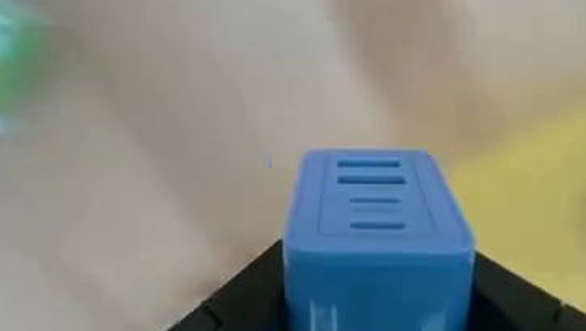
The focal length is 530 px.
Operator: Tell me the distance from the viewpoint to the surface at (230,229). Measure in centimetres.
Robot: 22.5 cm
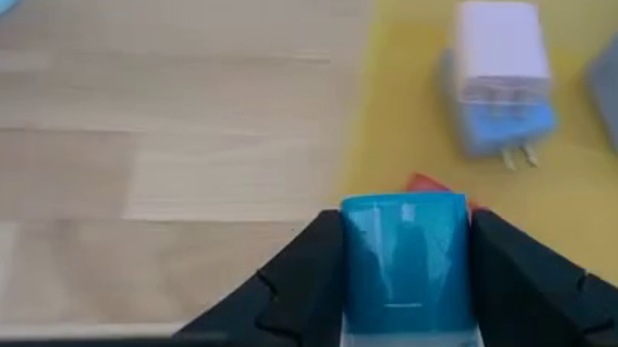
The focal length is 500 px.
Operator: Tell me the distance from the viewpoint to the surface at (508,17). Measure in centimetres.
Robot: 22.1 cm
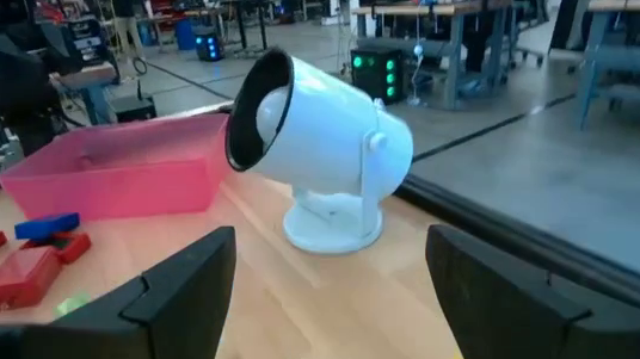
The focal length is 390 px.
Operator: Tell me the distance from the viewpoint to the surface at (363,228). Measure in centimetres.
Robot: 37.2 cm
